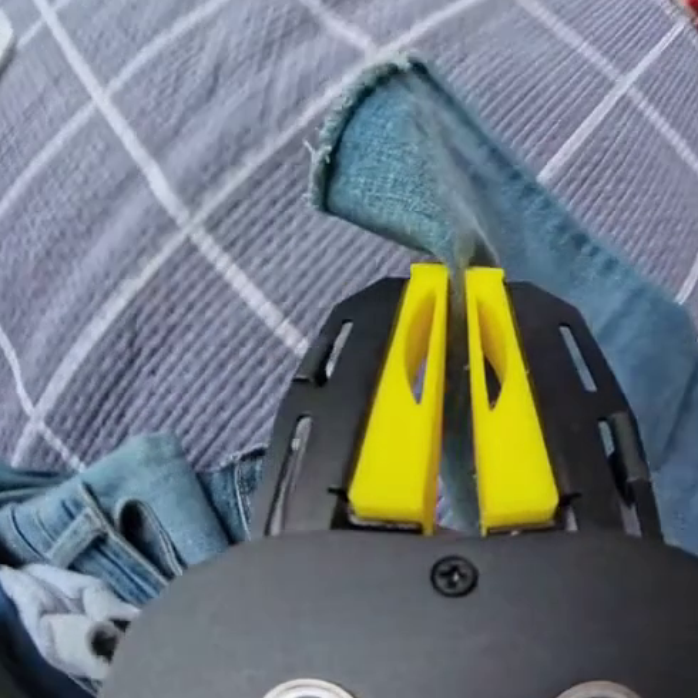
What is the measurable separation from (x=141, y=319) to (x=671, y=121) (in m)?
0.55

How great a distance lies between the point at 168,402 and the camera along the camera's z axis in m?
0.29

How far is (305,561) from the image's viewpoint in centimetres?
5.8

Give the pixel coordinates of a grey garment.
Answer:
[64, 613]

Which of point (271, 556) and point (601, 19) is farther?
point (601, 19)

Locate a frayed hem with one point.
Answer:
(336,126)

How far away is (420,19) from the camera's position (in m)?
0.29

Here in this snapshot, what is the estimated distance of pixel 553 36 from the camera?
0.954ft

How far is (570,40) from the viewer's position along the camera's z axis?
291 millimetres

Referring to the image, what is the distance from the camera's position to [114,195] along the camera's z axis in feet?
0.97

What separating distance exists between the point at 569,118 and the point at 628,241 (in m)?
0.13

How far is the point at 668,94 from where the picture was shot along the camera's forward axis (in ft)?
0.94

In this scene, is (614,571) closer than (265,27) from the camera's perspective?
Yes

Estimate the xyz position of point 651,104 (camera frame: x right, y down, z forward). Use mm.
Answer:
(317, -258, 288)

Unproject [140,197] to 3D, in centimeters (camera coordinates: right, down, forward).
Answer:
(-17.2, -10.8, 28.9)

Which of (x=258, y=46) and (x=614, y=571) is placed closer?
(x=614, y=571)

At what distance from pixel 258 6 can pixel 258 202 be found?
20.0cm

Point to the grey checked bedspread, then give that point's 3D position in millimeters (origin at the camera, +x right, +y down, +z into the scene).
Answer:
(200, 0), at (-172, -315, 287)

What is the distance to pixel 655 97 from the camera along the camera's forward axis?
11.33 inches

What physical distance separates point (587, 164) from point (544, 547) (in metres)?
0.36
